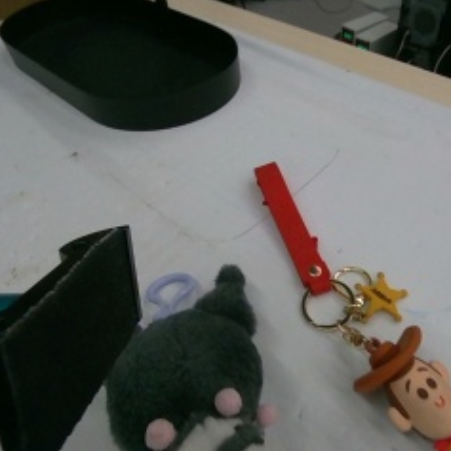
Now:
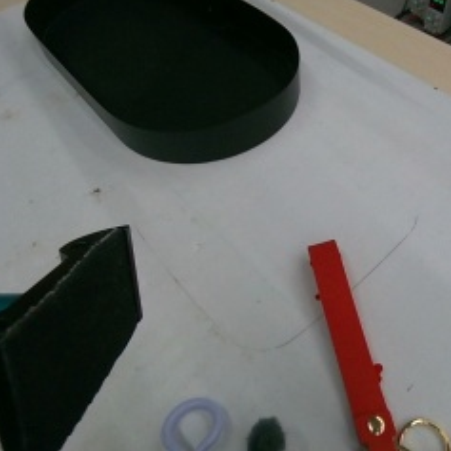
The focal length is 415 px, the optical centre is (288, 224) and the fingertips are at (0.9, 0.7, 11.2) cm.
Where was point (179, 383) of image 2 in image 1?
[157, 268]
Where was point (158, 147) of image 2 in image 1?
[127, 116]
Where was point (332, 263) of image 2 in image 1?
[274, 178]
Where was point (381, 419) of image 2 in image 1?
[318, 267]
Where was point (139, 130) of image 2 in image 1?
[111, 101]
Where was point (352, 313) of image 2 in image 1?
[293, 208]
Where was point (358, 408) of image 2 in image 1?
[300, 264]
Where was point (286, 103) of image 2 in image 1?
[229, 84]
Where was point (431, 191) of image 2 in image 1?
[348, 132]
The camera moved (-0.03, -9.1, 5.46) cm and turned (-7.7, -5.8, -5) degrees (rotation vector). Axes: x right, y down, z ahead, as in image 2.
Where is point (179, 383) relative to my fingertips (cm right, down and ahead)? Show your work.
In image 1: (157, 268)
Lens distortion: small
Without the rotation = (157, 268) rotated by (7.7, 5.8, 5) degrees = (201, 202)
Disparity in y = 202 - 383 = -181 px
Pixels from centre = 202 - 224 = -22 px
Depth = (focal length × move down - pixels from centre × move ahead) / disparity = (415 × (-9.1) - (-22) × 5.46) / (-181) = (-3776.5 - (-120.12)) / (-181) = -3656.38 / (-181) = 20.2 cm
Right of the camera = (x - centre x) × depth / focal length = (179 - 288) × 20.2 / 415 = -5.3 cm
Down from the camera = (y - centre y) × depth / focal length = (383 - 224) × 20.2 / 415 = 7.7 cm
Offset = (right, down, depth) - fingertips = (-5.3, 7.7, 20.2) - (0.9, 0.7, 11.2) = (-6.2, 7.0, 9.0) cm
Would closing now pinch that exact spot? no
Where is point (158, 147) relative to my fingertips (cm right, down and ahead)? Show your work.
In image 1: (127, 116)
Lens distortion: small
Without the rotation = (127, 116) rotated by (7.7, 5.8, 5) degrees = (180, 46)
Disparity in y = 46 - 147 = -101 px
Pixels from centre = 46 - 224 = -178 px
Depth = (focal length × move down - pixels from centre × move ahead) / disparity = (415 × (-9.1) - (-178) × 5.46) / (-101) = (-3776.5 - (-971.88)) / (-101) = -2804.62 / (-101) = 27.8 cm
Right of the camera = (x - centre x) × depth / focal length = (158 - 288) × 27.8 / 415 = -8.7 cm
Down from the camera = (y - centre y) × depth / focal length = (147 - 224) × 27.8 / 415 = -5.2 cm
Offset = (right, down, depth) - fingertips = (-8.7, -5.2, 27.8) - (0.9, 0.7, 11.2) = (-9.6, -5.9, 16.6) cm
Would closing now pinch that exact spot? no
